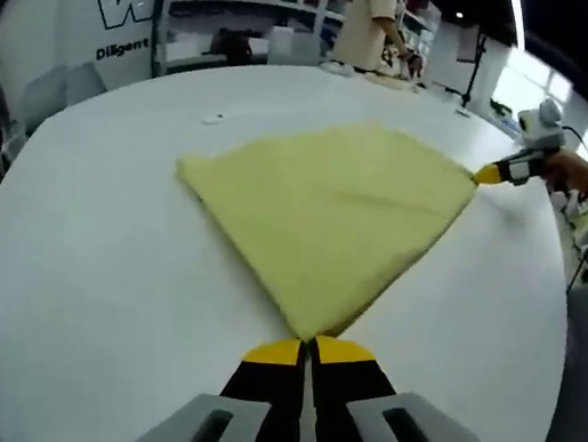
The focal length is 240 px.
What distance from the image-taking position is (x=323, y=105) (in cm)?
47.6

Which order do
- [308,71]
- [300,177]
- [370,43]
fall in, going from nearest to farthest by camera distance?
1. [300,177]
2. [308,71]
3. [370,43]

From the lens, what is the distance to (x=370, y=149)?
12.28 inches

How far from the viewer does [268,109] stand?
409mm

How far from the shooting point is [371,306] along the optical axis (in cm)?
14.6

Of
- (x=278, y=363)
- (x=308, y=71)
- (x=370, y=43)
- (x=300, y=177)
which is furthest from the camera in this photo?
(x=370, y=43)

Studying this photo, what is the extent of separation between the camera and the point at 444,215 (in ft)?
0.741

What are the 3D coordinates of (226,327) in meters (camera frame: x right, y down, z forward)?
(-0.040, 0.061, 0.128)

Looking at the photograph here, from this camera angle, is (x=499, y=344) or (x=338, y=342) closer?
(x=338, y=342)

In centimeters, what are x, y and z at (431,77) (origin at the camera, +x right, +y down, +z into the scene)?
(269.3, -294.1, 366.5)

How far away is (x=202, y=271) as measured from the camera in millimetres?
154

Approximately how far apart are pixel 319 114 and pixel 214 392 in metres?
0.437

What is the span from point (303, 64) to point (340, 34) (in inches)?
39.73

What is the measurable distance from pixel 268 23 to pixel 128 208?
2.990 meters

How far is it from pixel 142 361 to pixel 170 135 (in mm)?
296

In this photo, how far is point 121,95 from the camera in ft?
1.657

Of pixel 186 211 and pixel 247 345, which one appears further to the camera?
pixel 186 211

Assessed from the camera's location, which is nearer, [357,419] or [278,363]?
[357,419]

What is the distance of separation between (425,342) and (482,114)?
3815mm

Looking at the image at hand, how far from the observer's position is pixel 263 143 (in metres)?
0.284

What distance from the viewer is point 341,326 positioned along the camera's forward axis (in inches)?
5.17

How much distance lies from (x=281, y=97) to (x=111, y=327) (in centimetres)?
51.0

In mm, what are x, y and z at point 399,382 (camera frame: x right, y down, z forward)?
(61, 94, 109)
